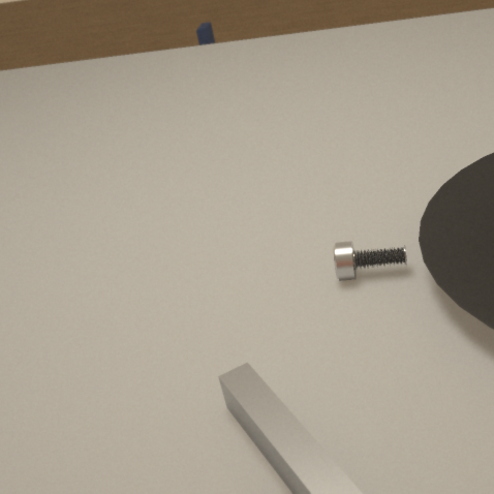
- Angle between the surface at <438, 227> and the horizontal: 14 deg
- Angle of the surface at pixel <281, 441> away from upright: 90 deg
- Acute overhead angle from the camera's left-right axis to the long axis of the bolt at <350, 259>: 7 deg
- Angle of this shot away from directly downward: 60 deg
